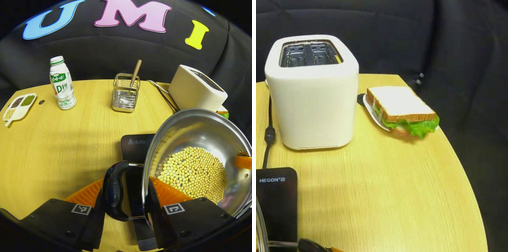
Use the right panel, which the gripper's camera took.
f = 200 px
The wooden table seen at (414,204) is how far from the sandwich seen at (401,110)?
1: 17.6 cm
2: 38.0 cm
1
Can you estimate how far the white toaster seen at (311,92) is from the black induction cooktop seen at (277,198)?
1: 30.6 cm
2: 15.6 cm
2
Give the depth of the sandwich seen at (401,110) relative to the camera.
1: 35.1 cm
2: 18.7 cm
1
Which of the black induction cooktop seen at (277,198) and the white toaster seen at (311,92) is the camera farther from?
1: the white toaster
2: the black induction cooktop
1
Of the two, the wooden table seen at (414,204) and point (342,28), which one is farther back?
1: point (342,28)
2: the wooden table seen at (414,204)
1
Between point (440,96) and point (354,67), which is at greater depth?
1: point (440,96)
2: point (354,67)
1
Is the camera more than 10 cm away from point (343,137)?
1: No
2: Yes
2
